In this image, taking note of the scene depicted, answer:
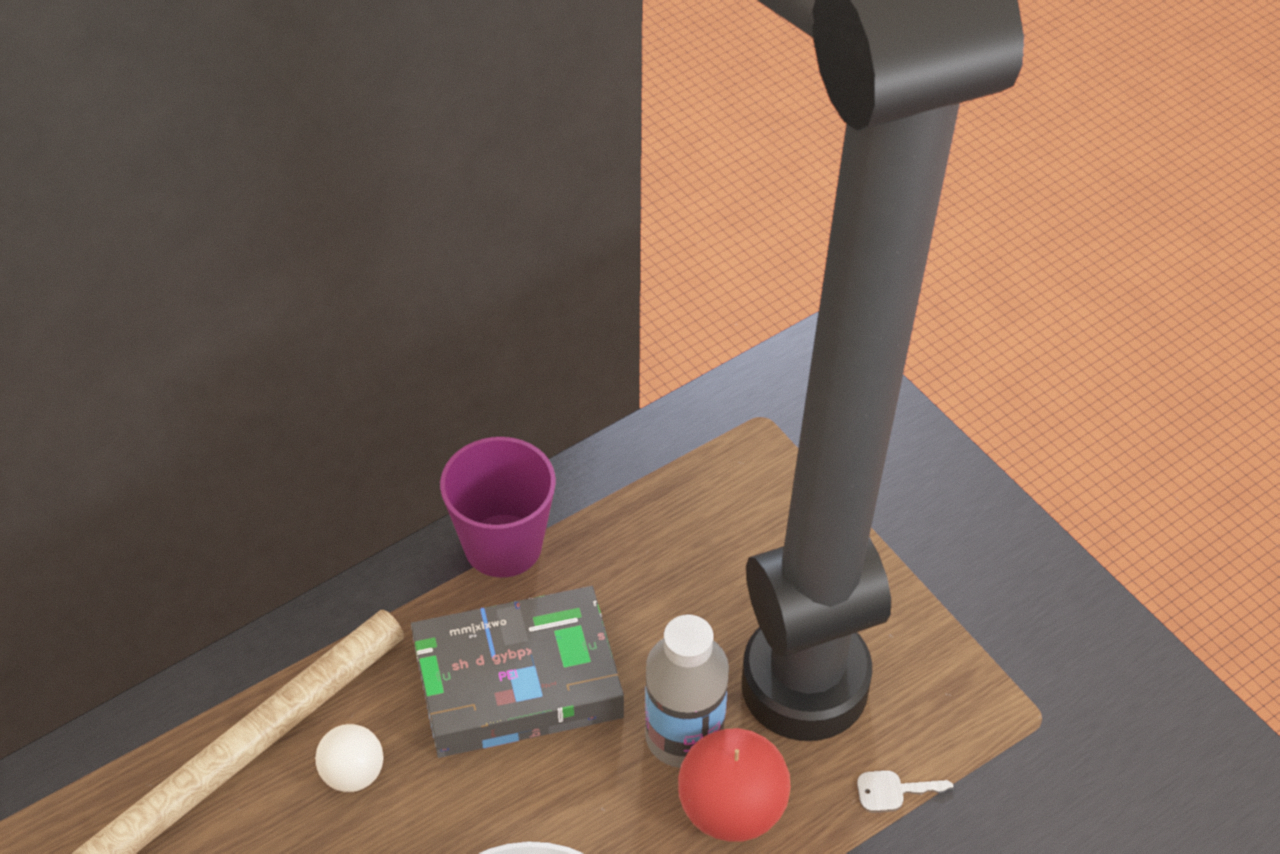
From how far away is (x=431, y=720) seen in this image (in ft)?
4.214

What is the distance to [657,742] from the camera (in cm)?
128.5

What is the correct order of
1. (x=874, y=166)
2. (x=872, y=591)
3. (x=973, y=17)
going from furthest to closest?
(x=872, y=591)
(x=874, y=166)
(x=973, y=17)

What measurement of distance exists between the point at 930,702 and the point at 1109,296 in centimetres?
147.2

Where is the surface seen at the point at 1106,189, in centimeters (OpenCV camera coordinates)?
(66.4, -33.8, 281.4)

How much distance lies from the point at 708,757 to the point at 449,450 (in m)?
0.693

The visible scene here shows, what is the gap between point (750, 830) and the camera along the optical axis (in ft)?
4.029

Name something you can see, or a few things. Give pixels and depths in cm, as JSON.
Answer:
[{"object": "box", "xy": [517, 671], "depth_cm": 130.7}, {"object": "ball", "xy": [349, 758], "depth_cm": 125.4}]

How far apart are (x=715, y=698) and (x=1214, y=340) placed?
5.233ft

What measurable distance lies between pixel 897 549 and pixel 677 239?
54.80 inches

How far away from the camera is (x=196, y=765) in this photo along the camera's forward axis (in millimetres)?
1267

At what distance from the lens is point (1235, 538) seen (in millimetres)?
2433

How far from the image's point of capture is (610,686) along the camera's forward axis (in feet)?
4.267

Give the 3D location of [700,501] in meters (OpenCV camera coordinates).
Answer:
(0.044, 0.054, 1.433)

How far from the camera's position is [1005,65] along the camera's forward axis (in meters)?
0.856

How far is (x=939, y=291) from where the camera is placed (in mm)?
2689

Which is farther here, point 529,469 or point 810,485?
point 529,469

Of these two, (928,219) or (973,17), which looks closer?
(973,17)
